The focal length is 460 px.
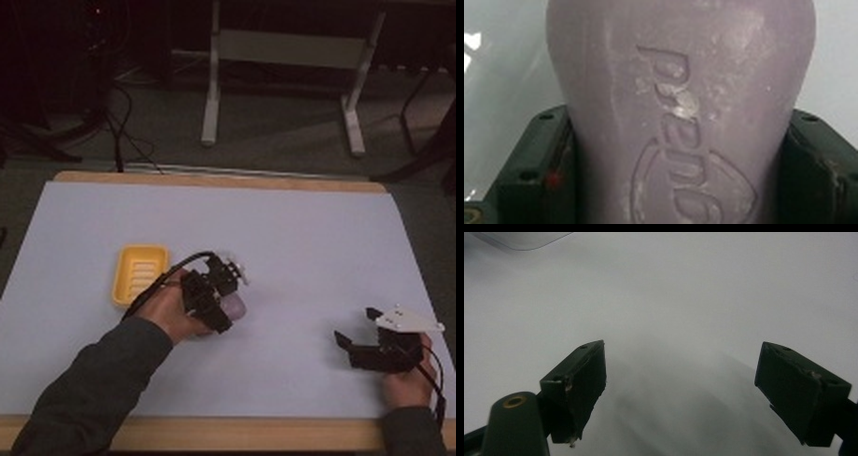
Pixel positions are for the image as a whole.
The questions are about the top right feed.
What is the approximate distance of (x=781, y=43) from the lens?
0.080 metres

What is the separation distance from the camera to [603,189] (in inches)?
3.22

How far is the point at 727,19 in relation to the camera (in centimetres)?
7.7

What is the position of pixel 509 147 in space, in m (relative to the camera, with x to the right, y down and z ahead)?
(-0.052, 0.012, 0.151)

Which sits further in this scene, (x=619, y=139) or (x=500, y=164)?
(x=500, y=164)

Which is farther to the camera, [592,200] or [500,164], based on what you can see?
[500,164]

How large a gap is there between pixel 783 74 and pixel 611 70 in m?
0.030

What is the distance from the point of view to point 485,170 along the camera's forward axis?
15.0 cm

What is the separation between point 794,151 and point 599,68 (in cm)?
4.0

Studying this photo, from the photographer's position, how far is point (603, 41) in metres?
0.077

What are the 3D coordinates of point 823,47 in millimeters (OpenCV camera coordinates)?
(56, -22, 161)

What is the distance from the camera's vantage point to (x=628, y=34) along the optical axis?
0.252ft

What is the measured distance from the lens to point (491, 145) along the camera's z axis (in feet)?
0.493

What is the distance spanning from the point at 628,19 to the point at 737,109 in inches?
0.95

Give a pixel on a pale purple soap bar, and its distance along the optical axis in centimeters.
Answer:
(678, 137), 7.9 centimeters

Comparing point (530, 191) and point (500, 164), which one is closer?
point (530, 191)

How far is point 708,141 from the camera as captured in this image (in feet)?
0.261

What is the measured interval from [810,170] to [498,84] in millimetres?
109
